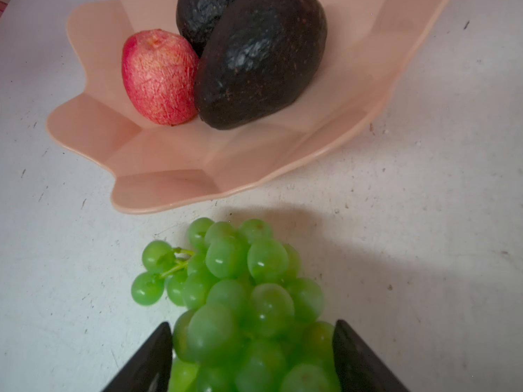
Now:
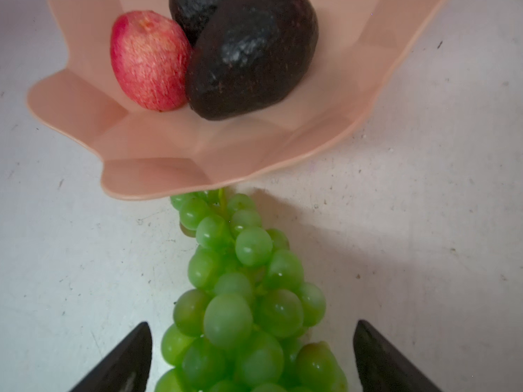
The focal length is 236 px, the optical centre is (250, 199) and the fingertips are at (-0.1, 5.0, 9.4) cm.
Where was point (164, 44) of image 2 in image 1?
[171, 58]
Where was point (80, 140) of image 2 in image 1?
[95, 158]
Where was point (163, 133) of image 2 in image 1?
[175, 146]
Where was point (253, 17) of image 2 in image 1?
[256, 19]
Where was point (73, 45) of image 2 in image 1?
[90, 70]
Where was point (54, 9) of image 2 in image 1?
[72, 39]
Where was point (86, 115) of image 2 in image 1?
[102, 135]
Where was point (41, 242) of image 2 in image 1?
[66, 261]
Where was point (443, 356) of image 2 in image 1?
[505, 383]
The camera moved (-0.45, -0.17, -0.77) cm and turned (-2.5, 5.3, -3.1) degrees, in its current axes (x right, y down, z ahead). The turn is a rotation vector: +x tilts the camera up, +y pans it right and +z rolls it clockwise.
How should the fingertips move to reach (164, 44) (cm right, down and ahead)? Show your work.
In image 1: (171, 58)
Lens distortion: small, but non-square pixels can throw off triangulation
Depth ≈ 15.0 cm
Right of the camera ≈ -5.4 cm
Down from the camera ≈ -9.2 cm
Offset = (right, down, depth) - fingertips = (-5.4, -9.2, 15.0) - (-0.1, 5.0, 9.4) = (-5.3, -14.2, 5.6) cm
Between the fingers? no
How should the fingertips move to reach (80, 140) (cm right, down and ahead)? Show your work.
In image 1: (95, 158)
Lens distortion: small
With the camera's turn undone = (95, 158) rotated by (2.5, -5.3, 3.1) degrees = (63, 134)
Shift in x = 63 - 80 = -17 px
Pixels from centre = 63 - 250 = -187 px
Depth = (focal length * move right - pixels from centre * move ahead) / shift = (236 * (-0.45) - (-187) * (-0.77)) / (-17) = (-106.2 - 143.99) / (-17) = -250.19 / (-17) = 14.7 cm
Right of the camera ≈ -10.6 cm
Down from the camera ≈ -3.5 cm
Offset = (right, down, depth) - fingertips = (-10.6, -3.5, 14.7) - (-0.1, 5.0, 9.4) = (-10.5, -8.5, 5.3) cm
Between the fingers? no
